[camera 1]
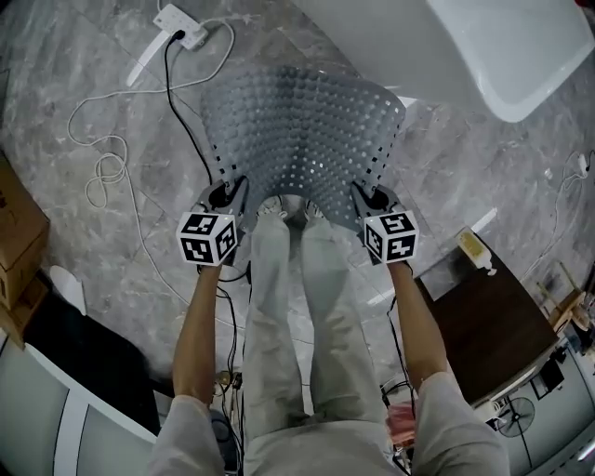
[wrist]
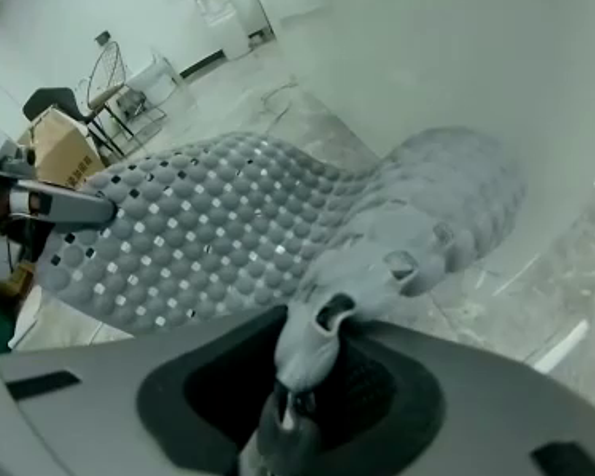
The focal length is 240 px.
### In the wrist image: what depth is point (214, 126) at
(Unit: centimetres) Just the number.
119.6

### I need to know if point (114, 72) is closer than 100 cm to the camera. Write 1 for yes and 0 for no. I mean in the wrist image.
0

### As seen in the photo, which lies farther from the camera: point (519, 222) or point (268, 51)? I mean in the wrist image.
point (268, 51)

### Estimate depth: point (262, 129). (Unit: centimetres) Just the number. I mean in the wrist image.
97.0

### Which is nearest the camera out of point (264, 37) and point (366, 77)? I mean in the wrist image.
point (366, 77)

